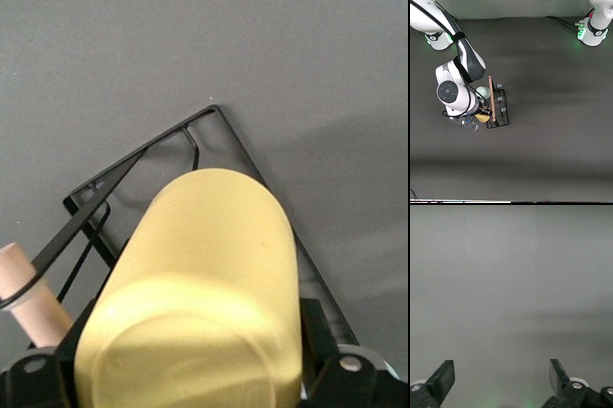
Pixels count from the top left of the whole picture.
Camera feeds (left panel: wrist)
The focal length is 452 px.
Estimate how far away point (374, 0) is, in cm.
28.5
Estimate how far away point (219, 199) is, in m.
0.16
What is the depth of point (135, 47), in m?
0.30
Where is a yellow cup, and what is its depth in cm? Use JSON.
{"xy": [198, 282], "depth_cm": 11.1}
